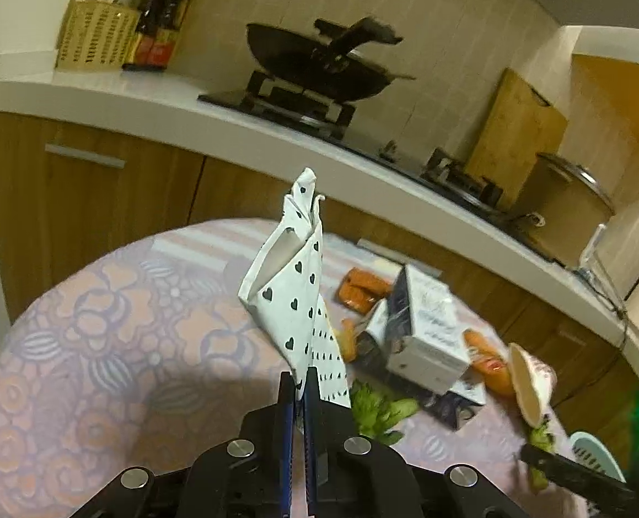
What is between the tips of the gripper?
A white item with black hearts
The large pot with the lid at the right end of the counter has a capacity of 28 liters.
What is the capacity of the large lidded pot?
28 liters
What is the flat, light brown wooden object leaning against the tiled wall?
It looks like a wooden cutting board.
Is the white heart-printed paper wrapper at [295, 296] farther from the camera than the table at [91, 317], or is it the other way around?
the table
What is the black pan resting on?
The gas stove
